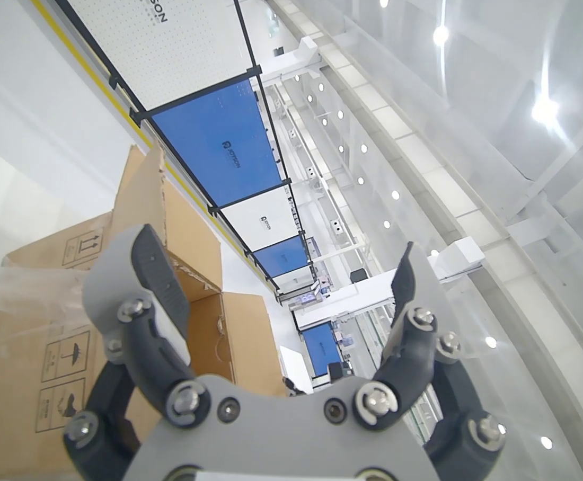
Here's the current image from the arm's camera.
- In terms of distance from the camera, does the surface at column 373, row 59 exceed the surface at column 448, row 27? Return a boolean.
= true
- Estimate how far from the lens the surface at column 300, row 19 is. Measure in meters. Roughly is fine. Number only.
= 9.4
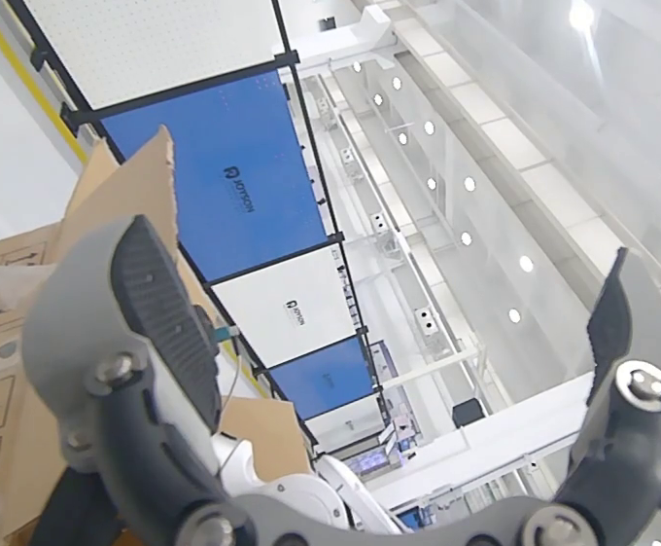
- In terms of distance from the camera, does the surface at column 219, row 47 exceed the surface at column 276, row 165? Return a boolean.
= false
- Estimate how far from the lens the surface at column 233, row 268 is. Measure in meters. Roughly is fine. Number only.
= 3.7
